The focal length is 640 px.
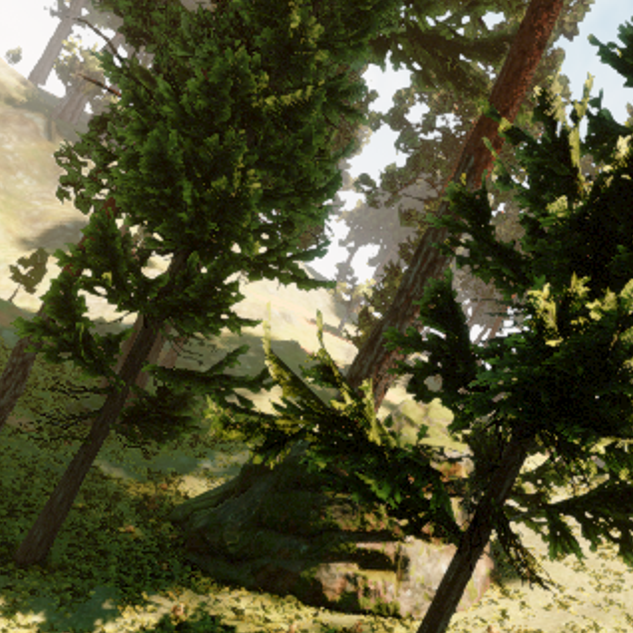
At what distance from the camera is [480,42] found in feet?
101

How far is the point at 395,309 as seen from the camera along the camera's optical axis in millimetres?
22572

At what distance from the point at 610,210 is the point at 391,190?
121ft

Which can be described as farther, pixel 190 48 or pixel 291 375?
pixel 190 48

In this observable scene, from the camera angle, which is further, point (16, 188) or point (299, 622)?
point (16, 188)

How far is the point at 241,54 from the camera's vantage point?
56.4 ft

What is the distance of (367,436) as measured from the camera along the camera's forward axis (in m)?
10.6

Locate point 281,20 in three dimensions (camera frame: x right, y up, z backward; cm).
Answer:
(-68, 777, -1830)

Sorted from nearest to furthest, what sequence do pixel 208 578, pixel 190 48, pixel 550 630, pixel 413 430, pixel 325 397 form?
pixel 550 630
pixel 208 578
pixel 190 48
pixel 413 430
pixel 325 397

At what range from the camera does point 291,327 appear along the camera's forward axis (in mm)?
63099

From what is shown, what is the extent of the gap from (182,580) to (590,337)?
16.4 meters

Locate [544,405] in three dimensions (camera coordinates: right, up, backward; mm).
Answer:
(3683, -1427, -9655)

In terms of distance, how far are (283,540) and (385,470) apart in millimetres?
10639

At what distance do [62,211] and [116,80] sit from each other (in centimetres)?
4685

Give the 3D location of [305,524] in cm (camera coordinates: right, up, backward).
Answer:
(-21, -628, -1901)

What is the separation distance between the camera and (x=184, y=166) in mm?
17087

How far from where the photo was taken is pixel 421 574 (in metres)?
18.1

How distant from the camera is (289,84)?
22398mm

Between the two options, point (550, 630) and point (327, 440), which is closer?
point (327, 440)

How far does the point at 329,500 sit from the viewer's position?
18815mm

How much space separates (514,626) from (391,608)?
3.65m

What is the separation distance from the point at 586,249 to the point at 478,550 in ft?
18.8

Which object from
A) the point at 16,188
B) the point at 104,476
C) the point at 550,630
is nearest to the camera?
the point at 550,630
